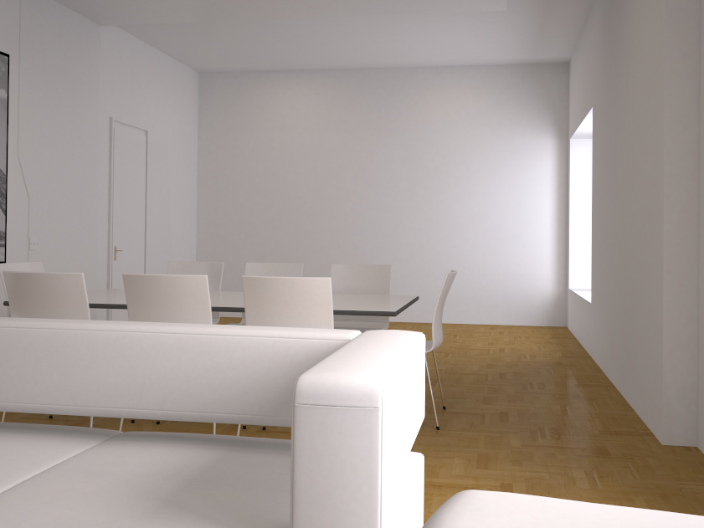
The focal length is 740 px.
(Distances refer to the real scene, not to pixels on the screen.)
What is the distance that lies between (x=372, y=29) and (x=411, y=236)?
2981 millimetres

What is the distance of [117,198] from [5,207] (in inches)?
85.2

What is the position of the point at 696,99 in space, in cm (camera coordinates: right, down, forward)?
(191, -91, 401)

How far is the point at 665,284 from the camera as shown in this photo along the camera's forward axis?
4072 mm

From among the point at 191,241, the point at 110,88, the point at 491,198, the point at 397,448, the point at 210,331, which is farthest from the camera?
the point at 191,241

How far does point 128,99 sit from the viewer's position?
8.69m

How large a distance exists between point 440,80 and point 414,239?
7.21 ft

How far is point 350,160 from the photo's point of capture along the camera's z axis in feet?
33.7

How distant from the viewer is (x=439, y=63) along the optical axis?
980 centimetres

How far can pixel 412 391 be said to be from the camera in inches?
72.8

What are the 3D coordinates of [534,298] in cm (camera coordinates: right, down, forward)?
(243, 46, 983)

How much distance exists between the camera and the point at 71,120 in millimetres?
7273

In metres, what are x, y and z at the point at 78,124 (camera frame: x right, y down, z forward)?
(-2.71, -1.39, 7.39)

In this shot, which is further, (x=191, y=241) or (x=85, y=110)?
(x=191, y=241)

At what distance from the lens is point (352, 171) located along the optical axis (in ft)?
33.7

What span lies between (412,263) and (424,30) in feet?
10.6

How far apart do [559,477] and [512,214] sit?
6.63 metres

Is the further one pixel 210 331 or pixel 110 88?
pixel 110 88

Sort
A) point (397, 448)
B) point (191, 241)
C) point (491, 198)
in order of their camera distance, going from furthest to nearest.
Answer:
1. point (191, 241)
2. point (491, 198)
3. point (397, 448)

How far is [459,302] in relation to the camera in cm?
1002

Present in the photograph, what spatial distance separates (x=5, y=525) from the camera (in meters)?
1.59

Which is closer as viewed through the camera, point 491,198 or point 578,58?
point 578,58

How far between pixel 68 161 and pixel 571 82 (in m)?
6.08
